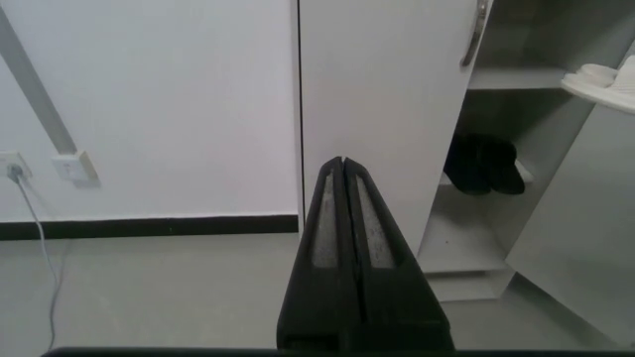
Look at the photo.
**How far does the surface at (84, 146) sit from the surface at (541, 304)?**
119 cm

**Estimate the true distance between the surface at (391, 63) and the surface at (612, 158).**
39 cm

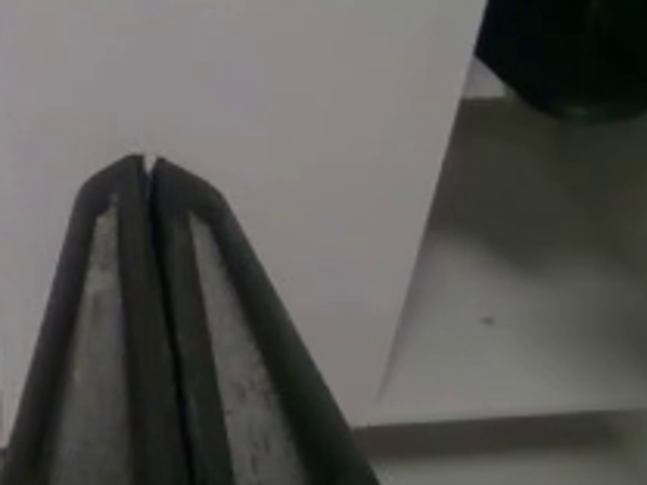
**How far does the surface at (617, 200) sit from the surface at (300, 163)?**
39 cm

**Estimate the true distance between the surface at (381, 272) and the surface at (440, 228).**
25 cm

